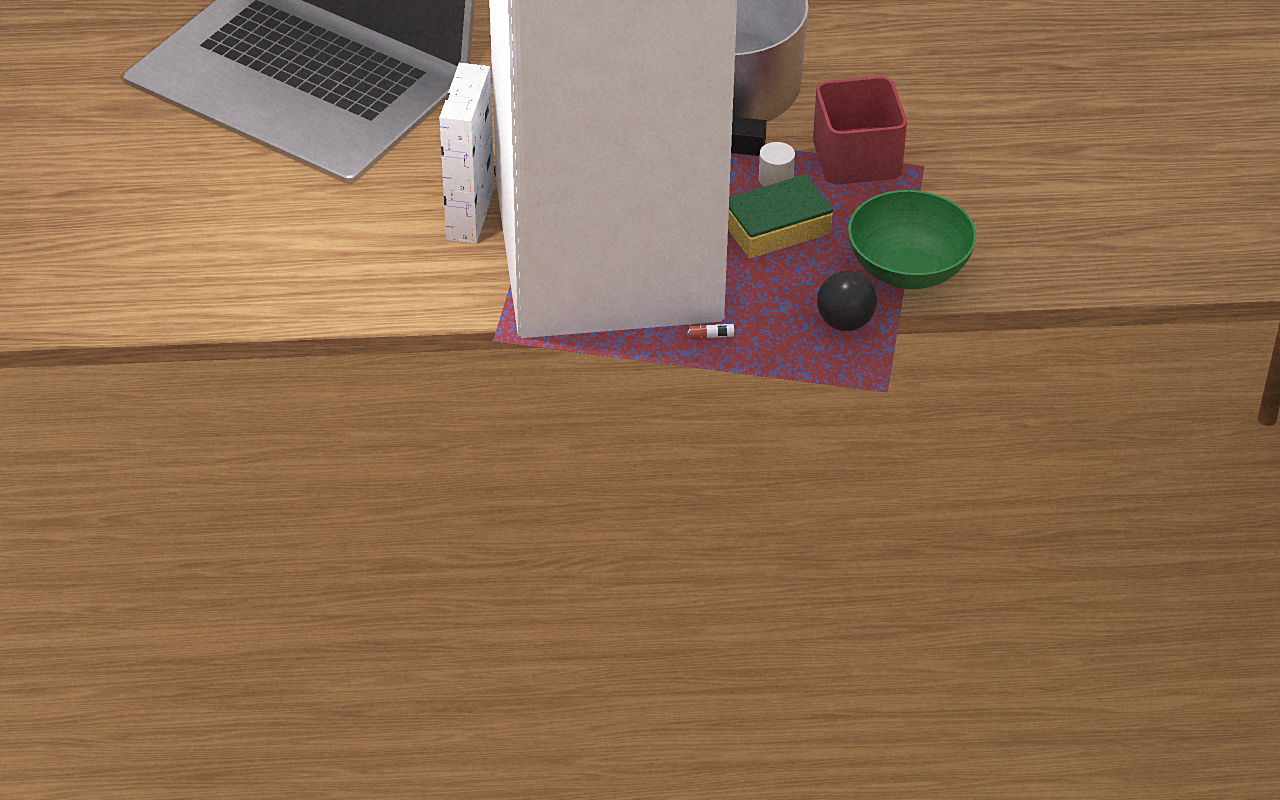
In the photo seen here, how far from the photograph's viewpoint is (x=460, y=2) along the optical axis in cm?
339.1

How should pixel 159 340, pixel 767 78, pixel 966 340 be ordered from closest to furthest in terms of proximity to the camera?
pixel 159 340 → pixel 767 78 → pixel 966 340

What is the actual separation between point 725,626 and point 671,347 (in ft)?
2.789

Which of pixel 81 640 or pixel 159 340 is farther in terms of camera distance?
pixel 81 640

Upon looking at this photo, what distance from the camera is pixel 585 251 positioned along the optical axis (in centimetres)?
305.3

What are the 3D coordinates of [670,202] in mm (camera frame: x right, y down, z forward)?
(33, -211, 3019)

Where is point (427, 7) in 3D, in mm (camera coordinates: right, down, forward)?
(-258, -476, 3423)

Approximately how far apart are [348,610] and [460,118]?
100.9 centimetres

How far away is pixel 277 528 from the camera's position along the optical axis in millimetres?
4007

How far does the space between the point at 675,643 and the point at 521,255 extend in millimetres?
968

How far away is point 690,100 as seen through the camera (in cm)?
292.4

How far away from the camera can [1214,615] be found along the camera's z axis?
390.6 cm

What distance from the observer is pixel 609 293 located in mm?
3102

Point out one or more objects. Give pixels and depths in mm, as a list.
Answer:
- bin [859,130]: 3272 mm
- cylinder [776,163]: 3287 mm

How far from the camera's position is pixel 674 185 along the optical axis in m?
3.003

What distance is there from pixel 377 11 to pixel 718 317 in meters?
0.649

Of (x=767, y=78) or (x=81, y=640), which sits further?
(x=81, y=640)

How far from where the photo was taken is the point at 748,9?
3.495 m
